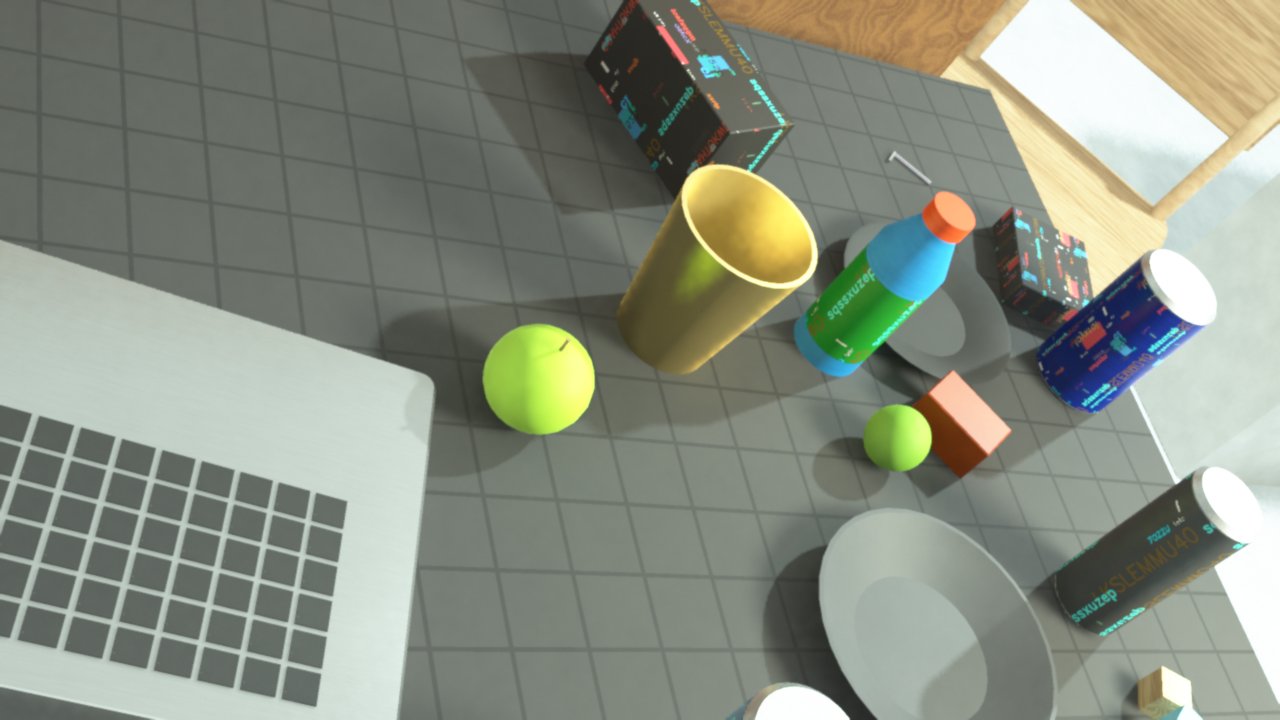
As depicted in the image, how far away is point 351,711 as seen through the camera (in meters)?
0.681

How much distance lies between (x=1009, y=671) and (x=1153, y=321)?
28.5cm

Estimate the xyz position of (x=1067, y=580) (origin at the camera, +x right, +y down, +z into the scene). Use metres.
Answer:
(0.277, 0.143, 0.970)

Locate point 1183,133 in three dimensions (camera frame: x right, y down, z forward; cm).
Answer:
(130.7, -54.5, 360.5)

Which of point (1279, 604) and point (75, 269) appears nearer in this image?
point (75, 269)

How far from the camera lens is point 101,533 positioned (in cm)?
67.2

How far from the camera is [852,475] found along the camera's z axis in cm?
95.4

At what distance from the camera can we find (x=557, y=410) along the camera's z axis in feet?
2.655

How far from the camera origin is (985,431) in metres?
0.994

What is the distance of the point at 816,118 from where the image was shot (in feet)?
3.851

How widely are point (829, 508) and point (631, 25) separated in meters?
0.357

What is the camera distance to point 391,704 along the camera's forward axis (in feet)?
2.273

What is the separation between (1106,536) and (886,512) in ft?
0.506

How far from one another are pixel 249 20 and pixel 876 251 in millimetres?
416

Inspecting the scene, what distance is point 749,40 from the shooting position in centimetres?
119.3

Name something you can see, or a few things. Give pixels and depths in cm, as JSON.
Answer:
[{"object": "cup", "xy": [698, 286], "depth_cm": 85.8}, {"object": "plate", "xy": [932, 623], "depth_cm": 90.5}]

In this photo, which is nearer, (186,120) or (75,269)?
(75,269)

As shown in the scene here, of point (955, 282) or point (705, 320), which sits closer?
point (705, 320)
